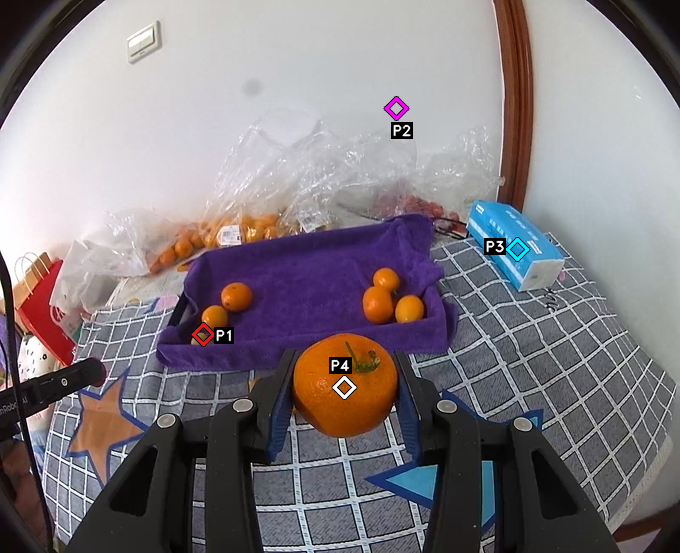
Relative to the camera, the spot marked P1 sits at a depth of 27.1 cm.
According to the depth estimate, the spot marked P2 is 43.1 cm from the camera.
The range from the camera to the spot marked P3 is 28.8 cm.
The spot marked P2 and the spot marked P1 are 52.4 cm apart.
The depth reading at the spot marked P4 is 8.7 cm.
